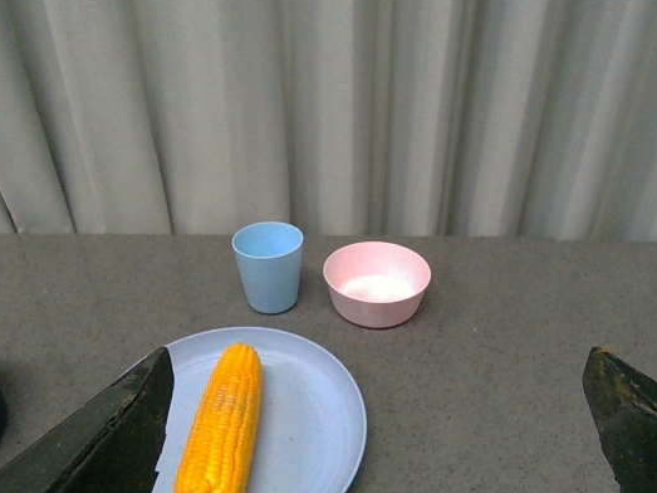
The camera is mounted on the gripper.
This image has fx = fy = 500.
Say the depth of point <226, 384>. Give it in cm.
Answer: 40.3 cm
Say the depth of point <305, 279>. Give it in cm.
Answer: 62.4 cm
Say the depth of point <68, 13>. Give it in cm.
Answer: 54.7 cm
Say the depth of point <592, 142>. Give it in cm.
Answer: 64.3 cm
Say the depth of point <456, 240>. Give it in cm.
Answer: 71.2 cm
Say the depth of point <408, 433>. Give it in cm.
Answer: 42.2 cm
